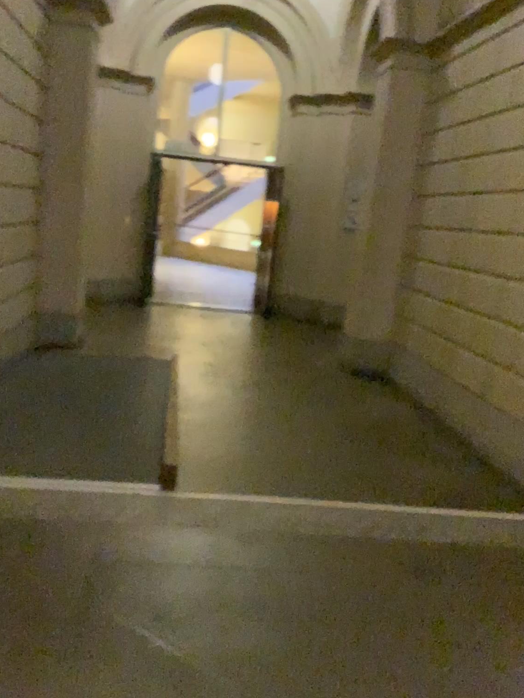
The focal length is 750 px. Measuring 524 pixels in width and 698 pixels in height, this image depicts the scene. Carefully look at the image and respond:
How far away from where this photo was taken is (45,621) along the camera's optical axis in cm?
185

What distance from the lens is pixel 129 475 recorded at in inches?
120

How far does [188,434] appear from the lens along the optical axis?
469 centimetres

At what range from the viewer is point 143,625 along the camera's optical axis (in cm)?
188

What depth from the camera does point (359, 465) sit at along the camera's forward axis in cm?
456

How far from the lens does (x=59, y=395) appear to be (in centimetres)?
430

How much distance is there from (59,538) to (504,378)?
3.29 metres

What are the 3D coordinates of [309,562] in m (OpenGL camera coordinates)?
(0.15, -0.66, -2.32)

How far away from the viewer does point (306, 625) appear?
1.96 metres

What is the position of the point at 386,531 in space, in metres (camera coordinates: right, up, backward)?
(0.44, -0.64, -2.62)

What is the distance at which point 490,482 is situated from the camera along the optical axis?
14.6ft

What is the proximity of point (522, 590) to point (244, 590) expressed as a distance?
0.87 metres

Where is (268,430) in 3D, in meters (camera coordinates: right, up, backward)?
(0.04, -0.55, -4.99)

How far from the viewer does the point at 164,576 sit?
213 centimetres
